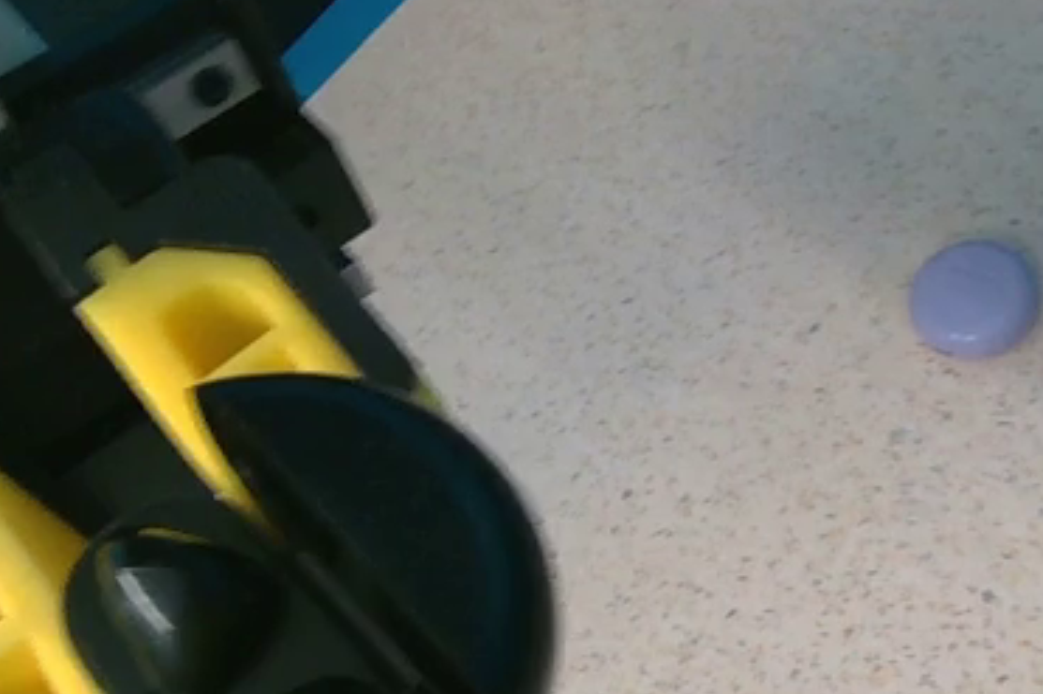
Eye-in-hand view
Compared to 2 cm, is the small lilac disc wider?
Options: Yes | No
Yes
